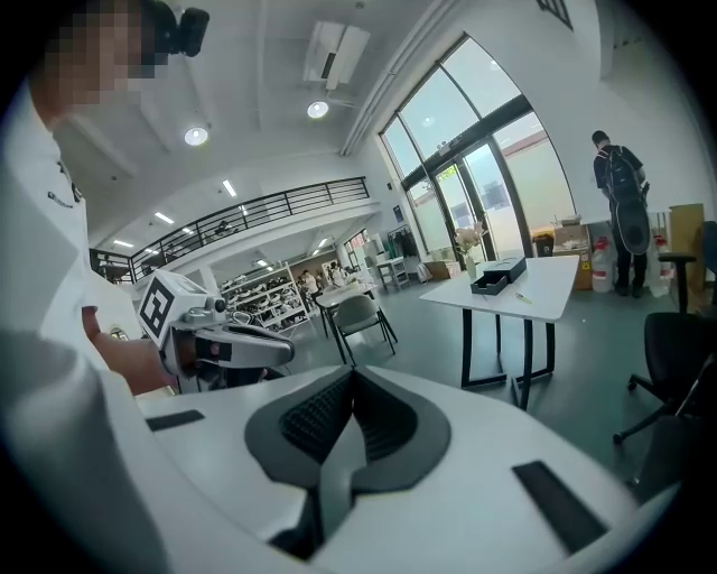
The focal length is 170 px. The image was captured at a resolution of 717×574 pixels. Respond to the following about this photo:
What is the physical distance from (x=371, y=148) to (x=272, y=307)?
17.782ft

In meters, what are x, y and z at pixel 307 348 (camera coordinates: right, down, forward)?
(-0.838, 1.142, 2.751)

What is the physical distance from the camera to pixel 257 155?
391.5 centimetres

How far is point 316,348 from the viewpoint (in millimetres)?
2643

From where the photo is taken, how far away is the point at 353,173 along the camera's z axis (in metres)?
5.148

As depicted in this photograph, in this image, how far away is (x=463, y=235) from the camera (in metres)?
0.833

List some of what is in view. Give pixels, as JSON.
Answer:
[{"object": "box", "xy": [499, 277]}]

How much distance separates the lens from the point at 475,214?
117.02 inches

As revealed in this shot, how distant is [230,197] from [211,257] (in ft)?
6.373

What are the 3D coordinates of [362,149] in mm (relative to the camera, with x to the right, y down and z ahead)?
(209, -4330, 4706)

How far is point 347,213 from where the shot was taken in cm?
475.5

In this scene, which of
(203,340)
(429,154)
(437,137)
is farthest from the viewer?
(429,154)

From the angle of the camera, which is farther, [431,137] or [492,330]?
[431,137]

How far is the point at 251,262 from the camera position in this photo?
17.079 feet

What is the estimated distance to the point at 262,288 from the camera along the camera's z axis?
406.7 centimetres

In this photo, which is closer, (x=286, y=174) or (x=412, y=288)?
(x=412, y=288)

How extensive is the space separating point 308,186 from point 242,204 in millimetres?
1951

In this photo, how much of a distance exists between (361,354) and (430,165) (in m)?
4.183
